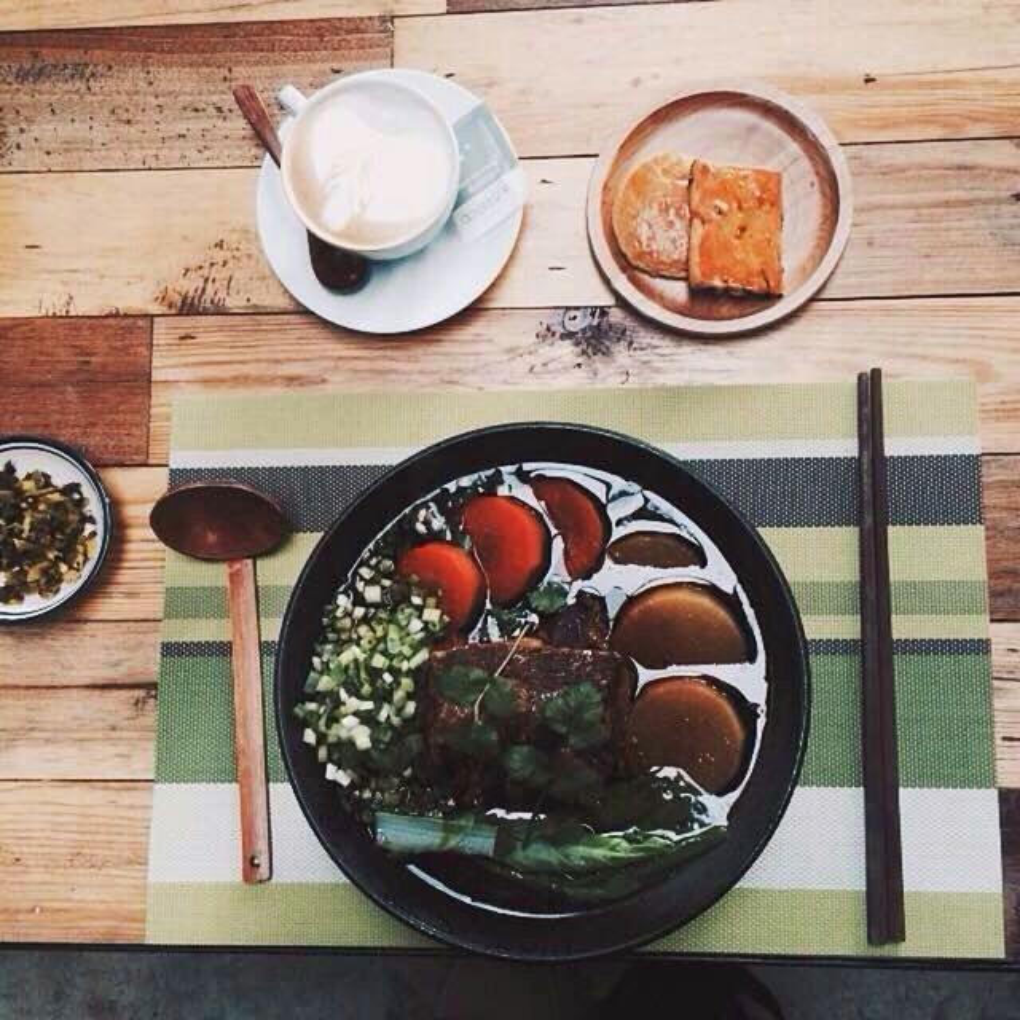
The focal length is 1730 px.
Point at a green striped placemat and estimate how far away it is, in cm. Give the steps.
Position in the image: (816, 560)
Endpoints: (160, 668), (982, 649)
Size in the image = √((982 - 160)² + (668 - 649)²) = 822 px
Physical size ≈ 43.6 cm
Depth = focal length × physical size / size in the image = 1730 × 43.6 / 822 = 91.8 cm
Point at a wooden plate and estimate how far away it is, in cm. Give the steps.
Position in the image: (732, 144)
Endpoints: (627, 300), (821, 121)
Size in the image = √((821 - 627)² + (300 - 121)²) = 264 px
Physical size ≈ 14.2 cm
Depth = focal length × physical size / size in the image = 1730 × 14.2 / 264 = 93.1 cm
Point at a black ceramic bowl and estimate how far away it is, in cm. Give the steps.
Position in the image: (687, 874)
Endpoints: (467, 434), (625, 945)
Size in the image = √((625 - 467)² + (945 - 434)²) = 535 px
Physical size ≈ 26.6 cm
Depth = focal length × physical size / size in the image = 1730 × 26.6 / 535 = 86.0 cm
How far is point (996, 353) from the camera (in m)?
0.929
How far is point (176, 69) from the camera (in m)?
0.981
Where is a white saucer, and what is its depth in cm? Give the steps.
Position in the image: (389, 279)
Endpoints: (278, 276), (523, 215)
Size in the image = √((523 - 278)² + (276 - 215)²) = 252 px
Physical size ≈ 13.6 cm
Depth = focal length × physical size / size in the image = 1730 × 13.6 / 252 = 93.4 cm
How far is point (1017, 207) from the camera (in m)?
0.937
